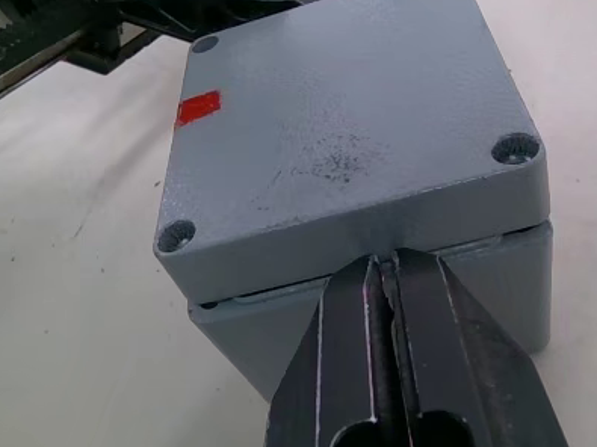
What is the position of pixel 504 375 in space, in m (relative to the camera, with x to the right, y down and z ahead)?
(0.024, 0.017, 0.065)

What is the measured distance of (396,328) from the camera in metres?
0.08

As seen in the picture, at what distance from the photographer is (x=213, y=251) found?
10.0cm

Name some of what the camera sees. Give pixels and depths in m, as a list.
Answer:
- lid (348, 132): 0.108 m

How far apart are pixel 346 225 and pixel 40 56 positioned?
100 millimetres

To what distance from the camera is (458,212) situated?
0.10 m

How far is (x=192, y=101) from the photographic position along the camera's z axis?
0.13 metres

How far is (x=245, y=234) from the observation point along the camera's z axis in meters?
0.10

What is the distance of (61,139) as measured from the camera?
8.98 inches

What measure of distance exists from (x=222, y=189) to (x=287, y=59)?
0.130ft

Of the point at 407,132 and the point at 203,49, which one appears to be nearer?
the point at 407,132

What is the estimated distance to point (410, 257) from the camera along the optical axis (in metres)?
0.09

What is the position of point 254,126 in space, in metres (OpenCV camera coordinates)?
(-0.008, -0.019, 0.117)

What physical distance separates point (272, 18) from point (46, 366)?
0.11 metres

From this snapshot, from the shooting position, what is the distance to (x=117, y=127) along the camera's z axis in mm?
226

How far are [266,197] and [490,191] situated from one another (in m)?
0.04

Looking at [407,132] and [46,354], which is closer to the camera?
[407,132]

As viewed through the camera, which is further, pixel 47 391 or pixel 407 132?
pixel 47 391
